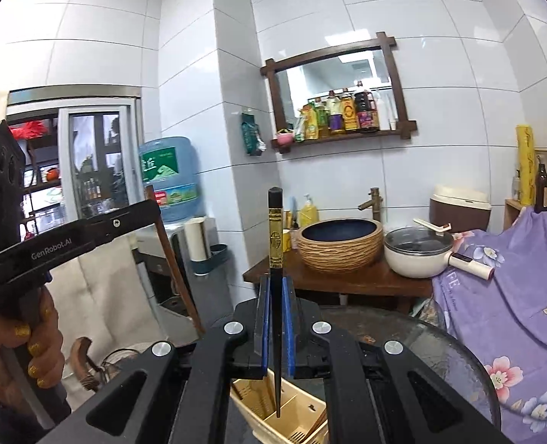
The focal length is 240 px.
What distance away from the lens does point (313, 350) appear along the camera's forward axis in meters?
0.07

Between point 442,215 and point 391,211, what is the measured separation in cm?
33.3

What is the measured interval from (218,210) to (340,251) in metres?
0.60

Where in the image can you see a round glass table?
(427, 341)

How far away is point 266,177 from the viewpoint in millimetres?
1253

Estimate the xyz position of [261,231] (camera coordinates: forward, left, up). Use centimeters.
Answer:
(120.3, 5.9, -5.0)

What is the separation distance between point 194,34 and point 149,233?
109.4 centimetres

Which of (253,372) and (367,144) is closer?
(253,372)

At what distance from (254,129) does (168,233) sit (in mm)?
624

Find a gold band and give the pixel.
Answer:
[276, 240]

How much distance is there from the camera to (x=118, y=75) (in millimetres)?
894

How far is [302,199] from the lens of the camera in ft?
4.36

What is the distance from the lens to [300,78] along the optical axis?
1.14m

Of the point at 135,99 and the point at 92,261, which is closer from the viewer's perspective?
the point at 92,261

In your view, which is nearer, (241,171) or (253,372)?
(253,372)

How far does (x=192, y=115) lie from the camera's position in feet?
3.45

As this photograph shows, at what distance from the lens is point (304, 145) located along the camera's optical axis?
115.9 centimetres

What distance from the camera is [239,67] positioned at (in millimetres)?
1029

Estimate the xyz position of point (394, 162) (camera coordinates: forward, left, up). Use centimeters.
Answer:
(102.9, -59.7, 29.6)
